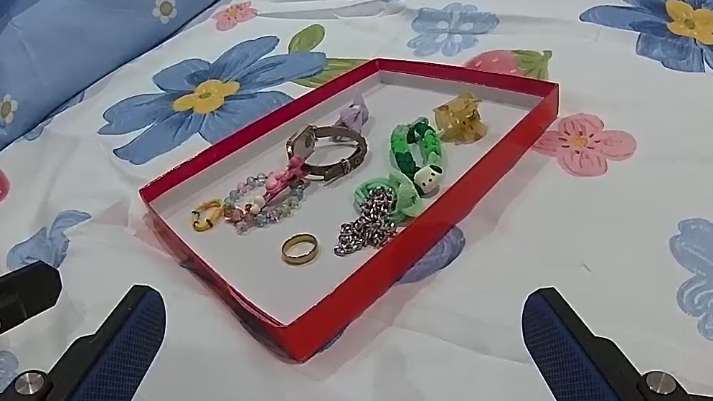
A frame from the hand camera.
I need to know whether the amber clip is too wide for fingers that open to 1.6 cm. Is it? yes
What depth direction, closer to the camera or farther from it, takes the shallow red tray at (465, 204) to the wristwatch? farther
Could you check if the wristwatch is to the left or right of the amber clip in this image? left
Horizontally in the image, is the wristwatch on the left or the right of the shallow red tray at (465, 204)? left
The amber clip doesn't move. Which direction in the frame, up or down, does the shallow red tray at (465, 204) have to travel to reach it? up
